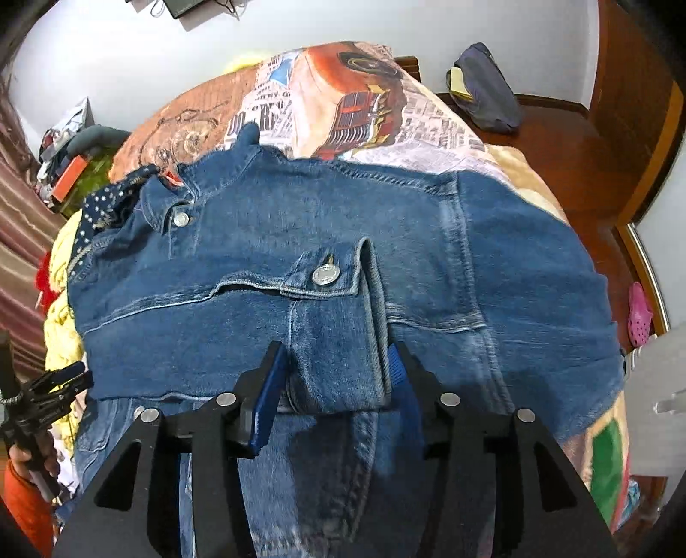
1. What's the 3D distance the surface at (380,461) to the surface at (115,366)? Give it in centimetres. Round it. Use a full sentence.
As the crow flies, the surface at (380,461) to the surface at (115,366) is 24 centimeters.
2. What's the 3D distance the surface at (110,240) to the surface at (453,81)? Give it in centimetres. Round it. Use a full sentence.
As the crow flies, the surface at (110,240) to the surface at (453,81) is 139 centimeters.
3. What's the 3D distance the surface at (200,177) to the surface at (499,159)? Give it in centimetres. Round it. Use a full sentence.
As the crow flies, the surface at (200,177) to the surface at (499,159) is 33 centimeters.
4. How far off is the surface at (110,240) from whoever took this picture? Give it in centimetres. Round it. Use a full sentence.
Along the camera's viewing axis, the surface at (110,240) is 25 centimeters out.
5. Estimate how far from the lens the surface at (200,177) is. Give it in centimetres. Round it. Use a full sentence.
The distance between the lens and the surface at (200,177) is 26 centimeters.
